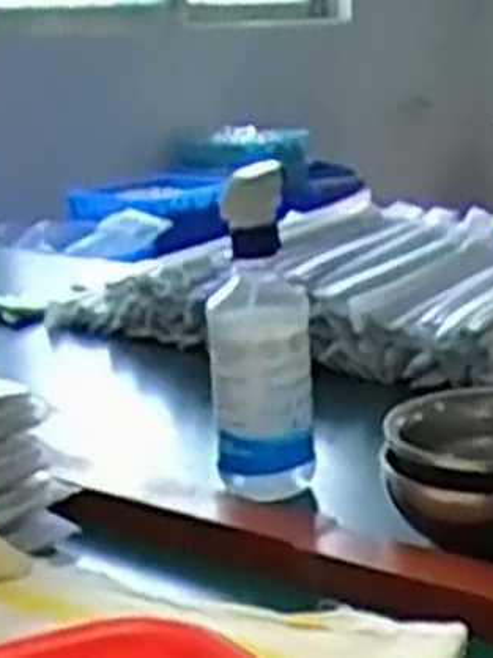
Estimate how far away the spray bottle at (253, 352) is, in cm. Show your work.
Edges: (253, 162), (268, 501)
Actual size ≈ 22.7 cm
Size in pixels = √((268 − 253)² + (501 − 162)²) = 339 px
Focal length ≈ 1250 px
Depth = focal length × actual size ÷ size in pixels = 1250 × 22.7 ÷ 339 = 83.7 cm
